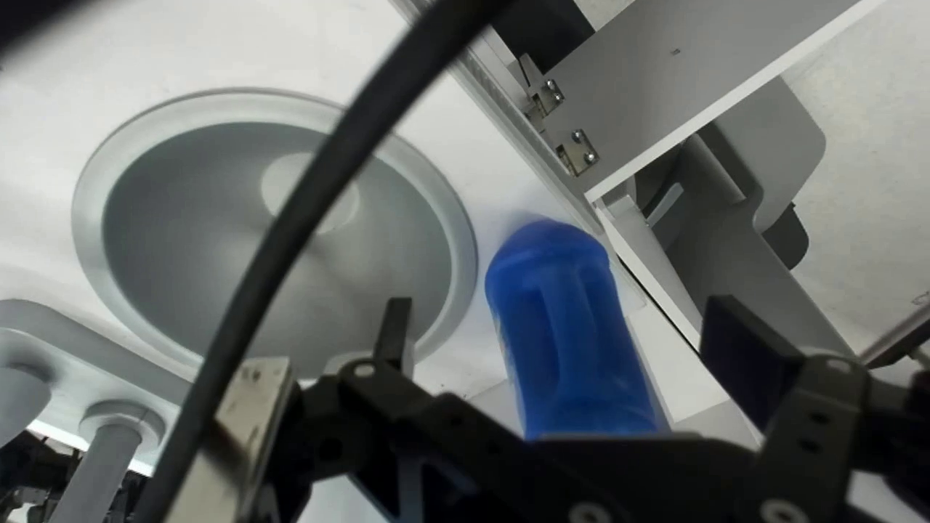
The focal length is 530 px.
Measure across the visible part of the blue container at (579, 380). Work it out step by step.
Physical size ≈ 4.1 cm
Edge pixels: (503, 352), (623, 319)
Size in pixels = √((623 − 503)² + (352 − 319)²) = 124 px
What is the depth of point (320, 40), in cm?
16.7
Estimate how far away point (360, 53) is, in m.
0.17
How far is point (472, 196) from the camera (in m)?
0.20
